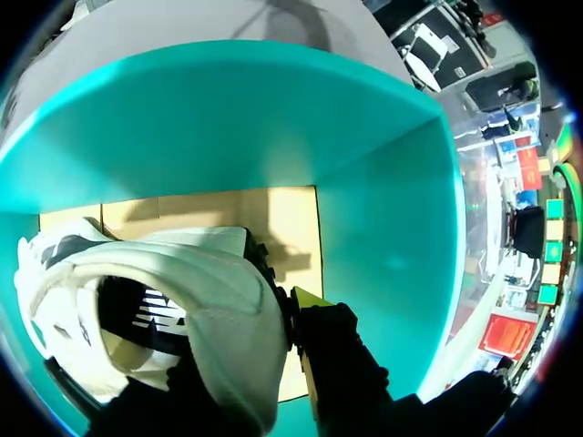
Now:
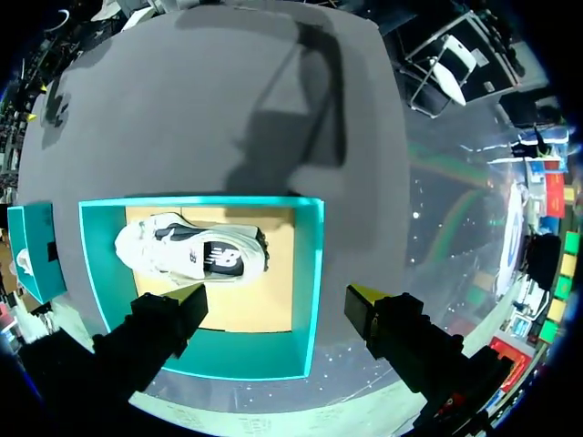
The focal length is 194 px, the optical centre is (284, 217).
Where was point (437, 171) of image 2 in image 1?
hidden
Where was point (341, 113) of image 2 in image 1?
hidden
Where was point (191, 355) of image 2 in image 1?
out of view
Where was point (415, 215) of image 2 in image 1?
hidden
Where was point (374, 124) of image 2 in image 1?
hidden
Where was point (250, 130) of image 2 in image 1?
hidden
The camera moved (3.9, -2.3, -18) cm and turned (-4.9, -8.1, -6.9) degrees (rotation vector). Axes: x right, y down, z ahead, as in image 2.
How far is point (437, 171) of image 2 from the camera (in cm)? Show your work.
Match in image 1: hidden, so can't triangulate
Estimated depth ≈ 125.8 cm
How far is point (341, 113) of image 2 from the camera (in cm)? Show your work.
Match in image 1: hidden, so can't triangulate
Estimated depth ≈ 35.4 cm
